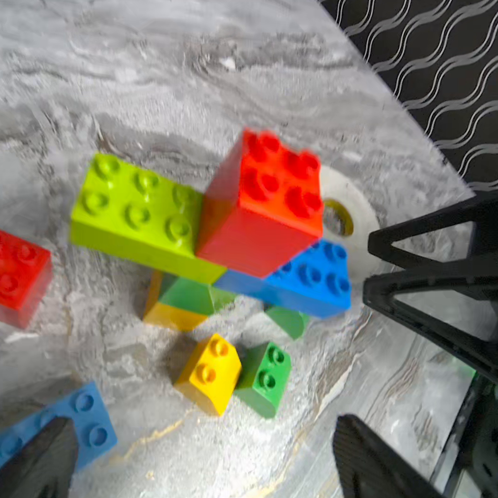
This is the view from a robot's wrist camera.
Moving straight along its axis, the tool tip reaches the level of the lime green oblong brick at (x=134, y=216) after 5 centimeters.
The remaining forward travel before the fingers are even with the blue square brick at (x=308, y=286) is 6 centimeters.
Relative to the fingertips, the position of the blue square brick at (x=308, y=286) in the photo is higher.
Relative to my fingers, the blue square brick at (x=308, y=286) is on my right.
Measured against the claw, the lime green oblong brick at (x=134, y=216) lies left.
